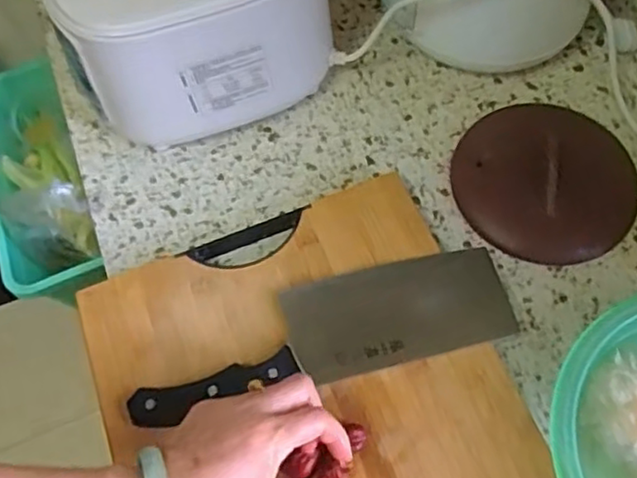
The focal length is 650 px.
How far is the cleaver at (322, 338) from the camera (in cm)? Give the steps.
Edges: (126, 403), (510, 301)
Real size: about 31.0 cm
Size in the image = sqrt((510 - 126)^2 + (403 - 301)^2) = 397 px
Depth = focal length * real size / size in the image = 650 * 31.0 / 397 = 50.8 cm
